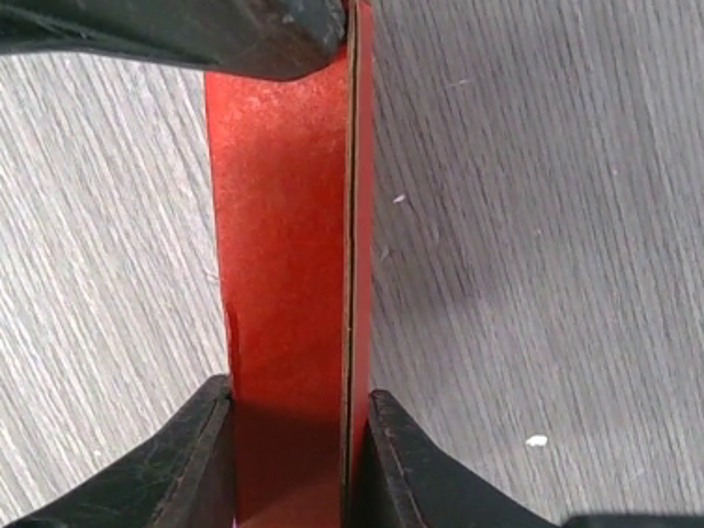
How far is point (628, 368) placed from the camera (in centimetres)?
20.0

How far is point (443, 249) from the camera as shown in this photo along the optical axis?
196 mm

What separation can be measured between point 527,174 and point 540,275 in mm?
27

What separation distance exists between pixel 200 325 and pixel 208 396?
0.08 meters

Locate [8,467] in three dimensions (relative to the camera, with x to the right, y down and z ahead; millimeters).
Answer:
(-113, 67, 230)

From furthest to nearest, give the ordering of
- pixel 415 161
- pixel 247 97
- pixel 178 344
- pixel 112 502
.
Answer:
pixel 178 344, pixel 415 161, pixel 247 97, pixel 112 502

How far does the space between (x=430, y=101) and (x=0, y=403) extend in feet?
0.53

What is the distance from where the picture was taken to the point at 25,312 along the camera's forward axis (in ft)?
0.70

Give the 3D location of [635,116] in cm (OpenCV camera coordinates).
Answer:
(6.8, -3.5, 18.2)

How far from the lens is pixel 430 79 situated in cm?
18.4

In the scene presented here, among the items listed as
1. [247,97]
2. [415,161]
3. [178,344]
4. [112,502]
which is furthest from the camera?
[178,344]

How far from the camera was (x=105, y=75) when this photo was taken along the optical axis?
7.52 inches

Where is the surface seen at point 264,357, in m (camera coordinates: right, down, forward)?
(-0.014, 0.015, 0.119)

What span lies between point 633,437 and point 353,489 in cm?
11.4

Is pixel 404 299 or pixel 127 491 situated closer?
pixel 127 491

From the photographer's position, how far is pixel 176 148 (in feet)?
0.64

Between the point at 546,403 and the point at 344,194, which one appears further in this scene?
the point at 546,403

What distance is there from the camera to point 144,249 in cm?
20.4

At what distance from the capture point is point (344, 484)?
123 millimetres

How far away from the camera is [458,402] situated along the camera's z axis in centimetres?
20.8

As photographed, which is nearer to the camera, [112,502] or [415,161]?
[112,502]

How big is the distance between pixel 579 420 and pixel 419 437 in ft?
0.37
